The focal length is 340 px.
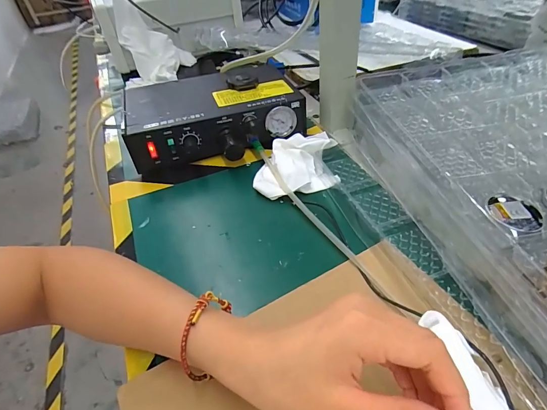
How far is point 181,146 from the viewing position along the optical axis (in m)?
0.45

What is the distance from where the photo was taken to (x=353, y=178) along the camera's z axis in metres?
0.41

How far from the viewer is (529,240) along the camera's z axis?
0.789ft

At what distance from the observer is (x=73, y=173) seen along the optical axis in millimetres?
1861

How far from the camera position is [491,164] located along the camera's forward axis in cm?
31.3

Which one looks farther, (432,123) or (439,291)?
(432,123)

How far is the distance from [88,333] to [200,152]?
260mm

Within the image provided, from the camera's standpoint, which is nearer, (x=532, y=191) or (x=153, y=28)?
(x=532, y=191)

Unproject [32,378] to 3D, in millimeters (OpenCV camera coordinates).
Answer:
(-711, 513, 1063)

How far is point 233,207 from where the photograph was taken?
1.303ft

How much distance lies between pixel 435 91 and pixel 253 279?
333 millimetres

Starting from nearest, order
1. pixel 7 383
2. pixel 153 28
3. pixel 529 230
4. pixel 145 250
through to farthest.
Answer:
pixel 529 230 → pixel 145 250 → pixel 153 28 → pixel 7 383

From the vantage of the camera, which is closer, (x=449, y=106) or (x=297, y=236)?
(x=297, y=236)

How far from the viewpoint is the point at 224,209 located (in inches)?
15.65

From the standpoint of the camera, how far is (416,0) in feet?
2.90

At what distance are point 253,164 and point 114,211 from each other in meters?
0.18

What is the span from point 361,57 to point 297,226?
0.35 metres

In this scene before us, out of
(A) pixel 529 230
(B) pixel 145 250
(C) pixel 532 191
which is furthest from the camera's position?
(B) pixel 145 250

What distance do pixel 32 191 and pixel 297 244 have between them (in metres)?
1.90

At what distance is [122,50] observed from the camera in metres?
0.69

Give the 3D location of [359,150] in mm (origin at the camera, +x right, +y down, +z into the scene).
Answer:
(116, -73, 447)

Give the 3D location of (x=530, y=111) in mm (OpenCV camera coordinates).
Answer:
(304, -111, 377)

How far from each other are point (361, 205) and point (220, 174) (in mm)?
190
